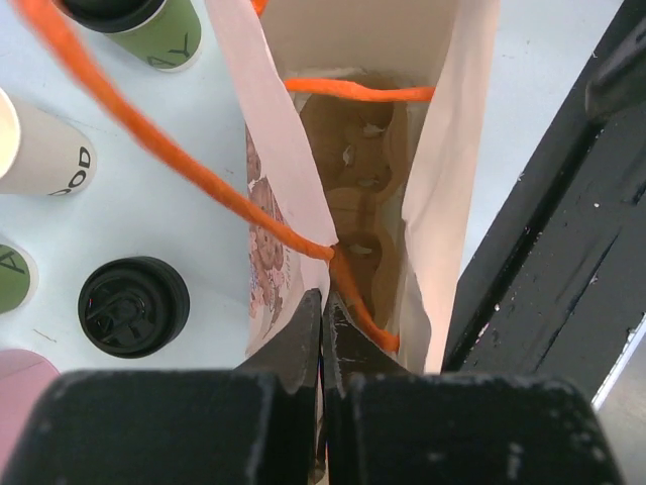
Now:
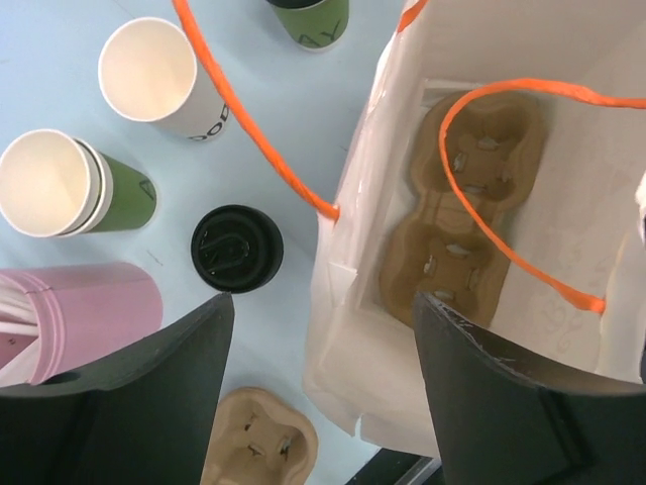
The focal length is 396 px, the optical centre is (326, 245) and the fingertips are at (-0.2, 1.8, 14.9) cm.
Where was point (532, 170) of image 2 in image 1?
[402, 154]
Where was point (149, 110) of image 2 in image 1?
out of view
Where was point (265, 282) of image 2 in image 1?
[173, 337]
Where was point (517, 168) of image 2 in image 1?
[389, 155]
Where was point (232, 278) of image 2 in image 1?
[132, 342]
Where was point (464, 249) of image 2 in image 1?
[365, 247]
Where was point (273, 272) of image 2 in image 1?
[179, 324]
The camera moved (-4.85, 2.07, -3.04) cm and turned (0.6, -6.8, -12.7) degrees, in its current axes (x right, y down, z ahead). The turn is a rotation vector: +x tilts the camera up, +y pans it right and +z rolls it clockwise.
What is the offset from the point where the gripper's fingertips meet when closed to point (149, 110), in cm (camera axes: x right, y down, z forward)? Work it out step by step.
Match in image 1: out of view, so can't triangulate
Estimated depth ≈ 33.2 cm
Right of the camera ≈ -15.0 cm
Down from the camera ≈ -11.4 cm
Offset = (right, down, depth) - fingertips = (-15.0, -11.4, 33.2) - (-0.2, 1.8, 14.9) = (-14.8, -13.2, 18.3) cm
Between the fingers? no
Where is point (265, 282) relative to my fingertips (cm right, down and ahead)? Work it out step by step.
Match in image 1: (173, 337)
Lens distortion: small
Without the rotation = (173, 337) rotated by (-0.6, 6.8, 12.7) degrees = (208, 308)
Parallax in x = 208 - 265 = -57 px
Pixels from centre = 208 - 326 = -118 px
Depth = (focal length · move right - pixels from centre · move ahead) / parallax = (396 · (-4.85) - (-118) · (-3.04)) / (-57) = (-1920.6 - 358.72) / (-57) = -2279.32 / (-57) = 40.0 cm
Right of the camera = (x - centre x) · depth / focal length = (265 - 326) · 40.0 / 396 = -6.2 cm
Down from the camera = (y - centre y) · depth / focal length = (282 - 245) · 40.0 / 396 = 3.7 cm
Offset = (right, down, depth) - fingertips = (-6.2, 3.7, 40.0) - (-0.2, 1.8, 14.9) = (-6.0, 1.9, 25.1) cm
Between the fingers? no
